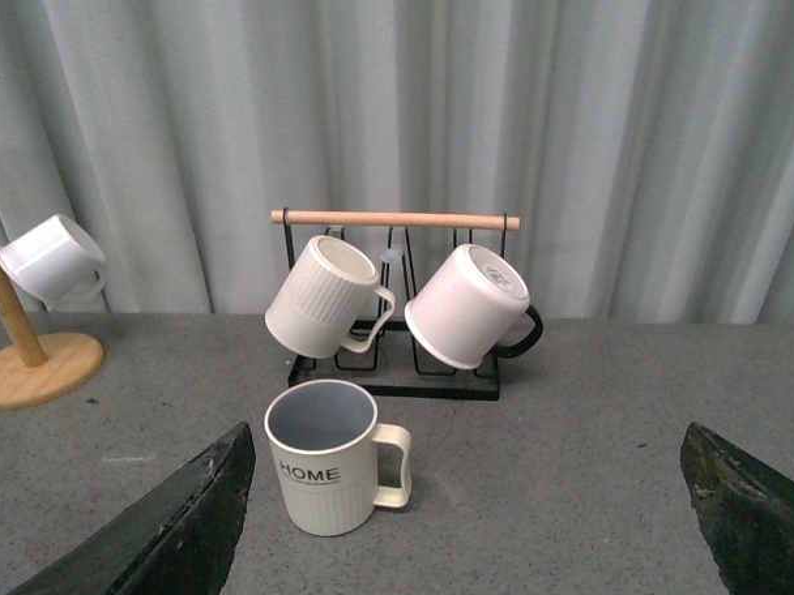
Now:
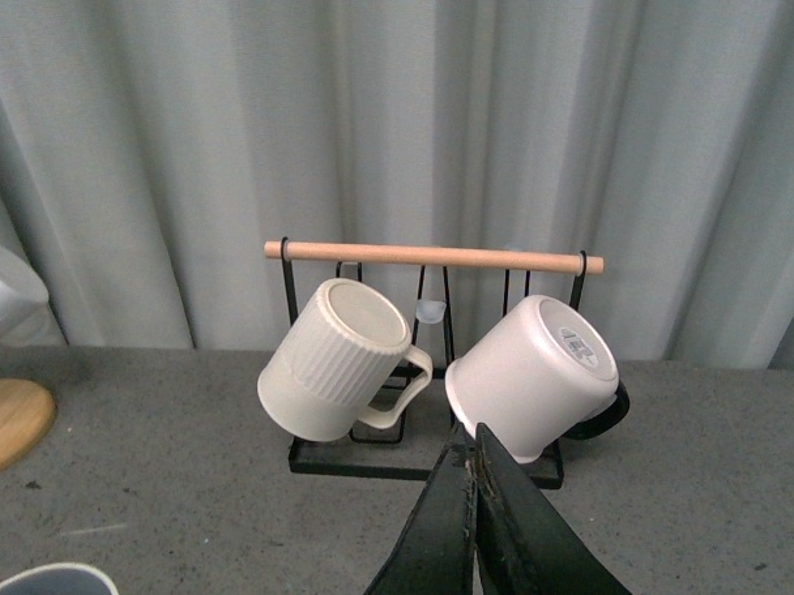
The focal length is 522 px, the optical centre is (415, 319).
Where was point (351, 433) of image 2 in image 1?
[337, 360]
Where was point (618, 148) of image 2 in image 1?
[546, 145]
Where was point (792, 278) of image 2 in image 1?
[688, 246]
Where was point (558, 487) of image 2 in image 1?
[496, 399]
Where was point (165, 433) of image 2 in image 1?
[191, 368]
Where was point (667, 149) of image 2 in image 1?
[581, 144]
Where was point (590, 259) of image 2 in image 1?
[510, 218]
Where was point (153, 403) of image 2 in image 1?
[181, 349]
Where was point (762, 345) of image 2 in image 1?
[673, 303]
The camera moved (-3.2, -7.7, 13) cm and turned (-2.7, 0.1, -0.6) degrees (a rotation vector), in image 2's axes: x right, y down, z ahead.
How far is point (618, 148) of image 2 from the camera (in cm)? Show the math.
Same point in image 1: (546, 145)
Lens distortion: small
Corrected for the turn = (546, 145) rotated by (2.7, -0.1, 0.6) degrees = (549, 119)
Parallax in x = 549 - 618 = -69 px
Pixels from centre = 549 - 415 = 134 px
Depth = (focal length × move right - pixels from centre × move ahead) / parallax = (522 × (-3.2) - 134 × 13) / (-69) = (-1670.4 - 1742) / (-69) = -3412.4 / (-69) = 49.5 cm
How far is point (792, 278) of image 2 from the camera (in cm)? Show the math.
Same point in image 1: (688, 246)
Lens distortion: small
Corrected for the turn = (688, 246) rotated by (2.7, -0.1, 0.6) degrees = (690, 224)
Parallax in x = 690 - 792 = -102 px
Pixels from centre = 690 - 415 = 275 px
Depth = (focal length × move right - pixels from centre × move ahead) / parallax = (522 × (-3.2) - 275 × 13) / (-102) = (-1670.4 - 3575) / (-102) = -5245.4 / (-102) = 51.4 cm
